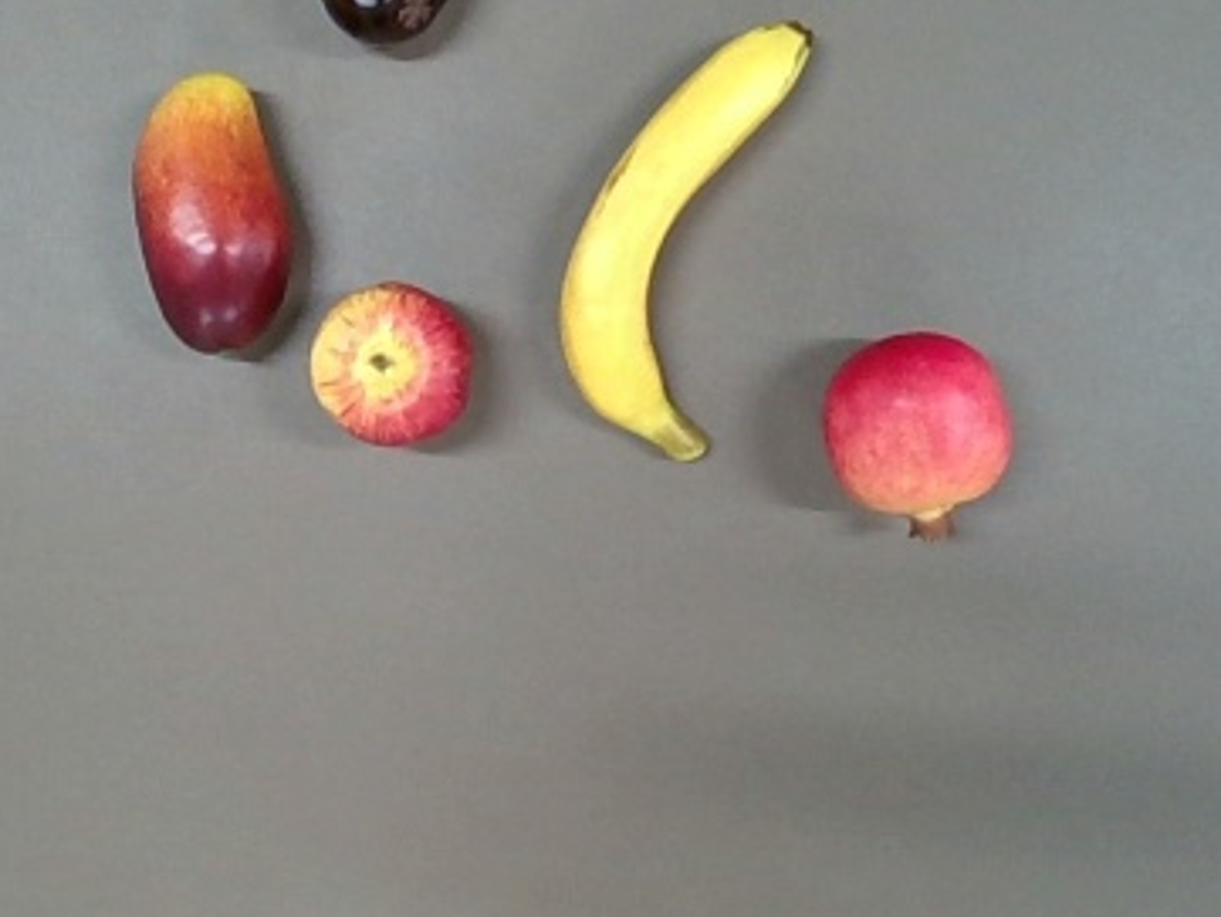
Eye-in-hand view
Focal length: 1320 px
width (the pomegranate near <914, 424>): 7.8 centimetres
camera depth of the banana near <627, 241>: 55.9 centimetres
Euclidean distance the apple near <387, 363> to the pomegranate near <914, 424>: 21.7 centimetres
width of the mango near <211, 208>: 6.7 centimetres
